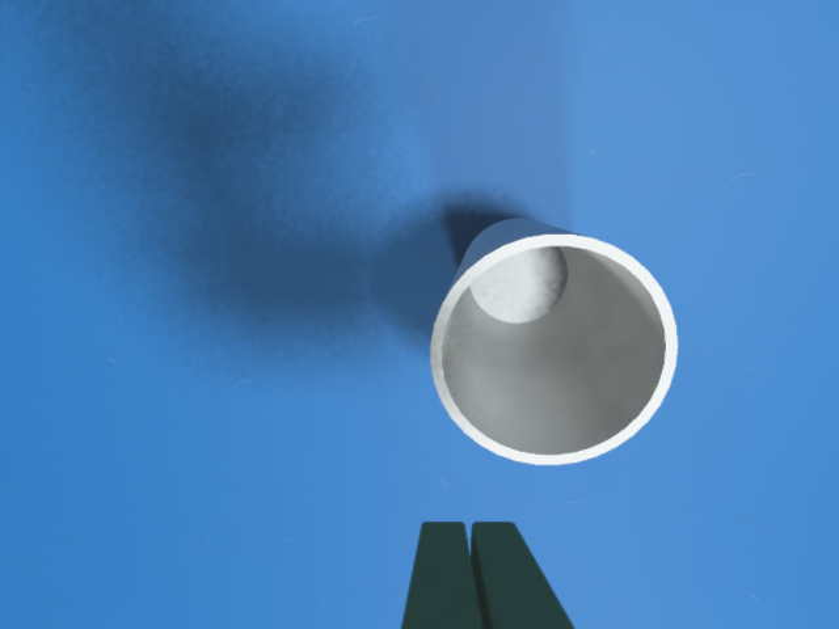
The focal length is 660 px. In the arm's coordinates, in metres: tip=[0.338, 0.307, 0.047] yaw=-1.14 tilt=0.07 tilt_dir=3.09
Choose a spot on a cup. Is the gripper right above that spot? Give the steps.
Cup: pixel (551, 343)
Where the gripper would land: (458, 306)
Error right in the image ≈ 0.036 m
Error up in the image ≈ -0.021 m
Image right, in the arm's axes = (cos(yaw), sin(yaw)) = (cos(-1.14), sin(-1.14)) = (0.418, -0.909)
Image up, in the arm's axes = (-sin(yaw), cos(yaw)) = (0.909, 0.418)
Move = error right * image right + error up * image up = 0.036 * (0.418, -0.909) + (-0.021) * (0.909, 0.418) = (-0.004, -0.042) m
New position = tip + move = (0.338, 0.307) + (-0.004, -0.042) = (0.334, 0.265) m
Distance to move = sqrt((-0.004)^2 + (-0.042)^2) = 0.042 m
Lined up (within 0.02 m)? 0.042 >= 0.02, so no
